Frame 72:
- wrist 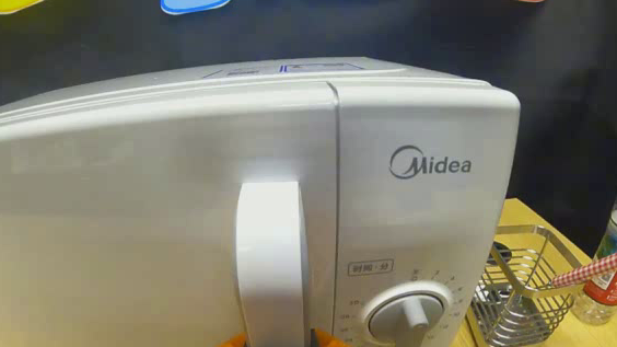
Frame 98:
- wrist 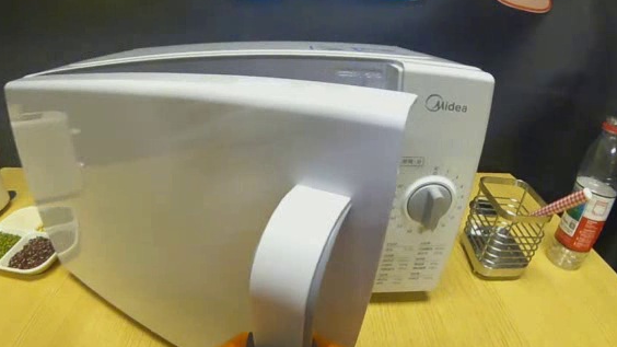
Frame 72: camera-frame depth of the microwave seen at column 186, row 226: 114 mm, roughly.
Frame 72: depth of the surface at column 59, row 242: I'd say 116 mm.
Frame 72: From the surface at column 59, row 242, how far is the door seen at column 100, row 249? 20 mm or so.
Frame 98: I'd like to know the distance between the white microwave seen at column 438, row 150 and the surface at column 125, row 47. Somewhere around 600 mm.
